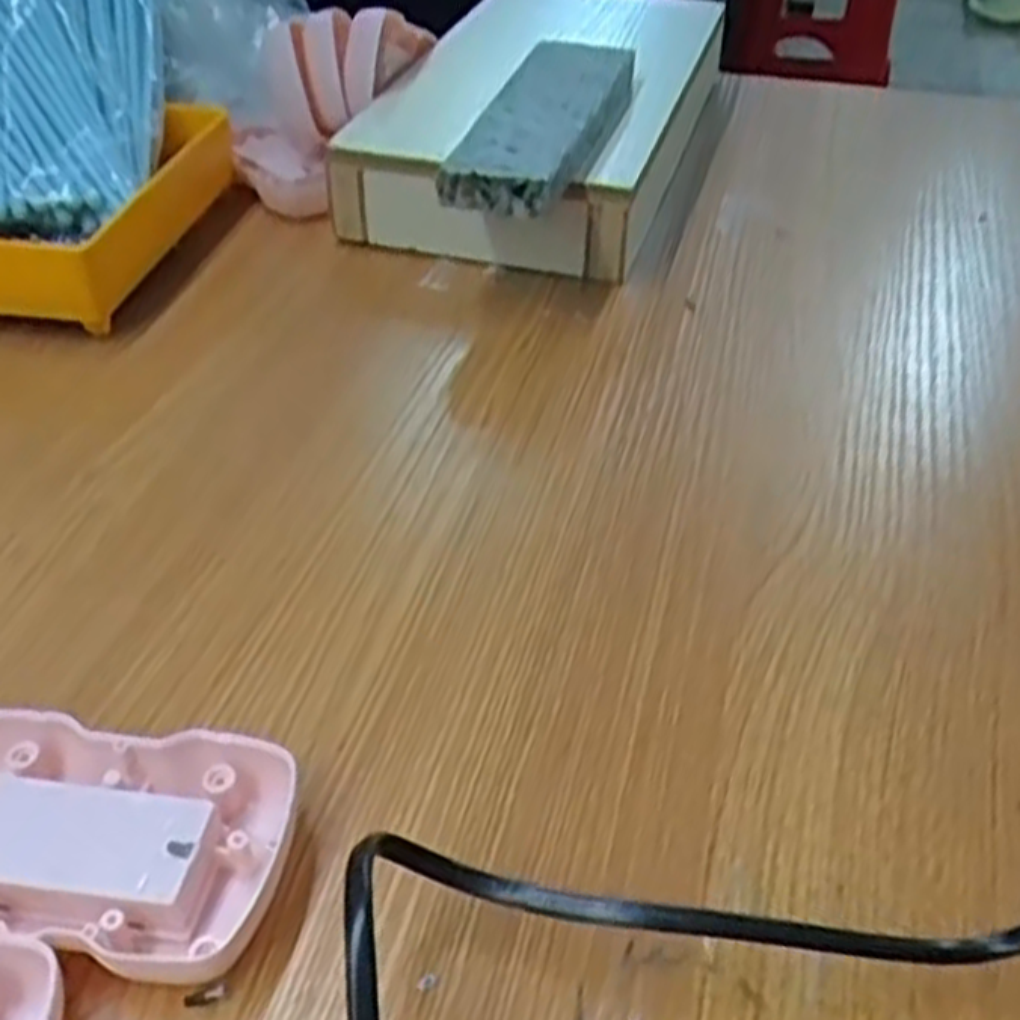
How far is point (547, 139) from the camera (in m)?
0.435
